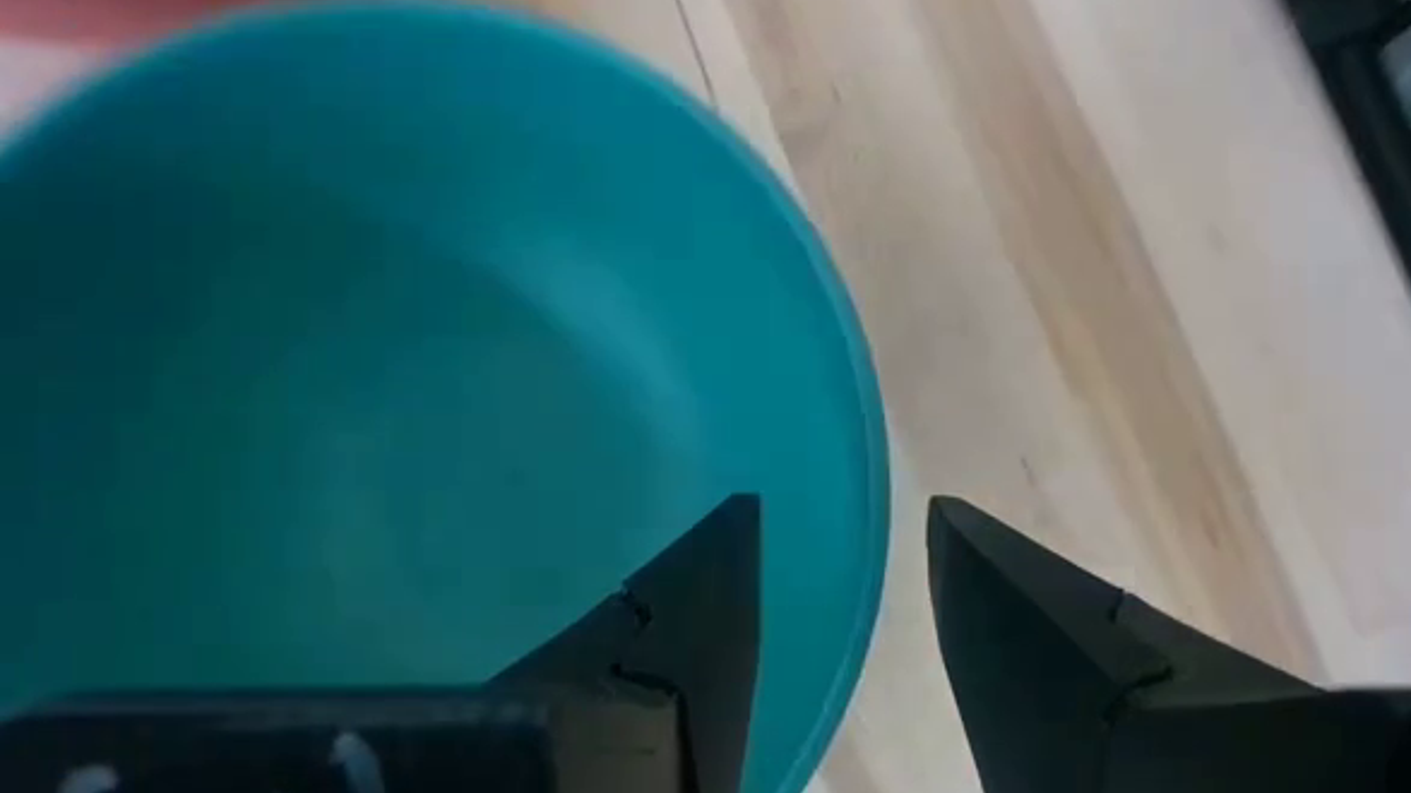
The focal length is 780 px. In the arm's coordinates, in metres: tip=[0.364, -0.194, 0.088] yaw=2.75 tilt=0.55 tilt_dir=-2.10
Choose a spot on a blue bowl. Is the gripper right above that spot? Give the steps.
Blue bowl: pixel (429, 323)
Spot straight below the gripper: (833, 529)
Error right in the picture ≈ -0.081 m
Error up in the picture ≈ 0.045 m
Picture right, in the arm's axes = (cos(yaw), sin(yaw)) = (cos(2.75), sin(2.75)) = (-0.924, 0.382)
Picture up, in the arm's axes = (-sin(yaw), cos(yaw)) = (-0.382, -0.924)
Move = error right * picture right + error up * picture up = -0.081 * (-0.924, 0.382) + 0.045 * (-0.382, -0.924) = (0.058, -0.073) m
Target = tip + move = (0.364, -0.194) + (0.058, -0.073) = (0.422, -0.267) m
Length of the move = sqrt(0.058^2 + (-0.073)^2) = 0.093 m
Lined up (within 0.02 m)? 0.093 >= 0.02, so no
